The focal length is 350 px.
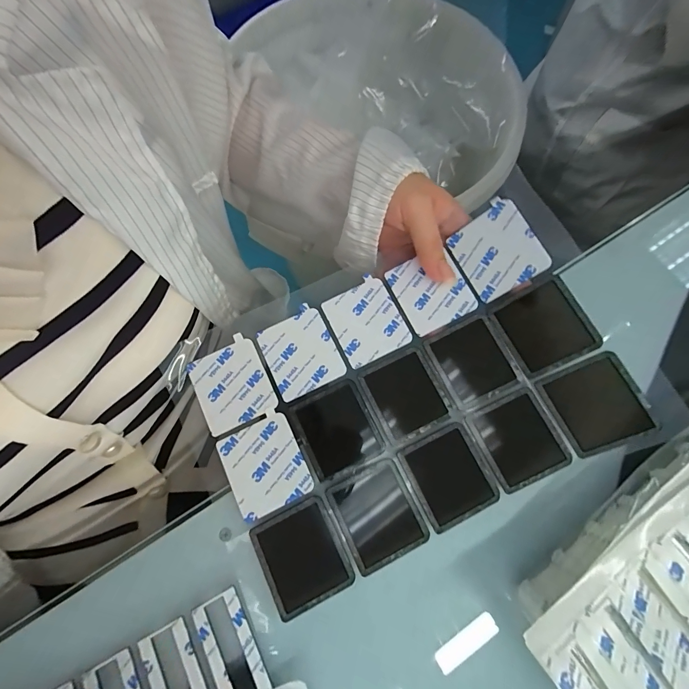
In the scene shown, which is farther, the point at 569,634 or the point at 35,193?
the point at 569,634

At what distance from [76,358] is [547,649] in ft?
0.94

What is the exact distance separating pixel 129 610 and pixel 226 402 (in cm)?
13.1

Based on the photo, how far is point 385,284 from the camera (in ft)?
0.86

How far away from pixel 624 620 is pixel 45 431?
0.33m

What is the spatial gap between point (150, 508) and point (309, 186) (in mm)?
300

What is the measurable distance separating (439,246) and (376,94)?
19.61 inches

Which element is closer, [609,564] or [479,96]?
[609,564]

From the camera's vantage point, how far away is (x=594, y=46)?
49.3 centimetres

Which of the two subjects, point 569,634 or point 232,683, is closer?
point 569,634

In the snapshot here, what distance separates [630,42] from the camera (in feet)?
1.49

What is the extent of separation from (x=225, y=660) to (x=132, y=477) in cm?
14.7

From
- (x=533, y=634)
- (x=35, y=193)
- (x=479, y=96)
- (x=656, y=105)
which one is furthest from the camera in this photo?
(x=479, y=96)

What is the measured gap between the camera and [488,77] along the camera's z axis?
605mm

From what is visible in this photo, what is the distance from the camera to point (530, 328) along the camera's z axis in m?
0.33

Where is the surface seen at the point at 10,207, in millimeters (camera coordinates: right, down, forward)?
(-140, -57, 147)

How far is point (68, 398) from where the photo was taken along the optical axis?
0.646ft

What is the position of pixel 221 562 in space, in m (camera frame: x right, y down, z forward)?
(-0.078, 0.137, 0.220)

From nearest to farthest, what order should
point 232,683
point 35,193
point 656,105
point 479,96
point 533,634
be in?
1. point 35,193
2. point 533,634
3. point 232,683
4. point 656,105
5. point 479,96

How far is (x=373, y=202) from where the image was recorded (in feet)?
0.80

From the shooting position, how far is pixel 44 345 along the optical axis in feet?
0.61

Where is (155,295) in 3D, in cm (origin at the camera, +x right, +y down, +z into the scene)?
(-11.7, -3.0, 21.7)

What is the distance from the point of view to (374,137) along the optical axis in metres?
0.26
